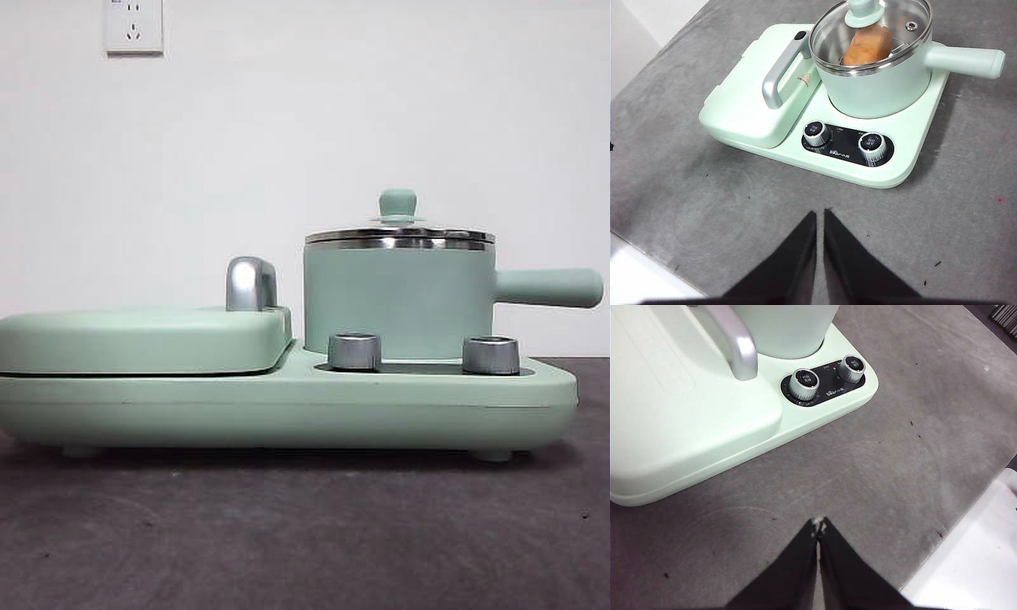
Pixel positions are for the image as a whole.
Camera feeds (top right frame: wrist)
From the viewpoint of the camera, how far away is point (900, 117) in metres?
0.385

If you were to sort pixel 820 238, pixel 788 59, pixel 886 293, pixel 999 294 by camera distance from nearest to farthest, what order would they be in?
pixel 886 293 < pixel 999 294 < pixel 820 238 < pixel 788 59

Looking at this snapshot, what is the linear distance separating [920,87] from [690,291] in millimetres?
422

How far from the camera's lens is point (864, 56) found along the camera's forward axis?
359 mm

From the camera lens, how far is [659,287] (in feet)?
1.387

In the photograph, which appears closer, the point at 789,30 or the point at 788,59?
the point at 788,59

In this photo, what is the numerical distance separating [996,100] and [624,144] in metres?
0.741

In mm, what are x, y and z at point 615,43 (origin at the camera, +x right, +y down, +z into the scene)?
(-985, -525, 1386)

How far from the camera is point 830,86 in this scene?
380 mm

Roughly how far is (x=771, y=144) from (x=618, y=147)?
1.491 feet

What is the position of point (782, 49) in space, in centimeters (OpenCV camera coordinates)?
(-6.3, -17.8, 50.3)

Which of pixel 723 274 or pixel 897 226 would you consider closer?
pixel 897 226

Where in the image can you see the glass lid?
[871,28]

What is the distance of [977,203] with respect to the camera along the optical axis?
0.347 meters

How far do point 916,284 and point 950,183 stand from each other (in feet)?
0.436

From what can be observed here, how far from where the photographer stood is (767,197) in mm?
450

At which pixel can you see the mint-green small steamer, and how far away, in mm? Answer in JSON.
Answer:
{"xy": [877, 83], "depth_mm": 344}

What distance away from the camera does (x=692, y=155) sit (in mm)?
561

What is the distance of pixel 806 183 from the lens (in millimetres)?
440

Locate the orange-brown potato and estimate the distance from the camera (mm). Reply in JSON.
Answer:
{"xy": [867, 46], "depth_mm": 361}
